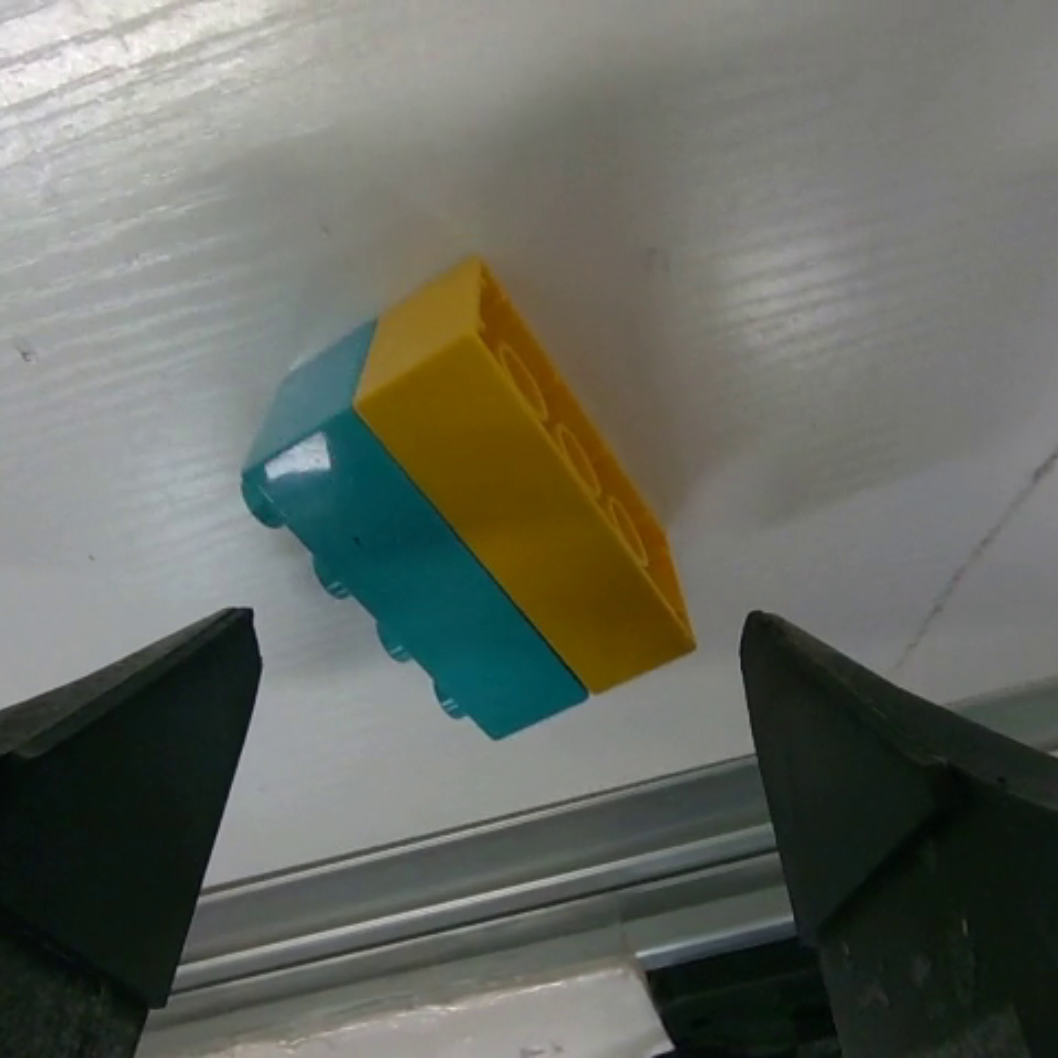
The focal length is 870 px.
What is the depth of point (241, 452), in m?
0.149
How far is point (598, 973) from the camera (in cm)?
23.8
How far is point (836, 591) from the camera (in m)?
0.174
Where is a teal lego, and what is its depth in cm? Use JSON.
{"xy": [322, 479], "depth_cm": 11.7}
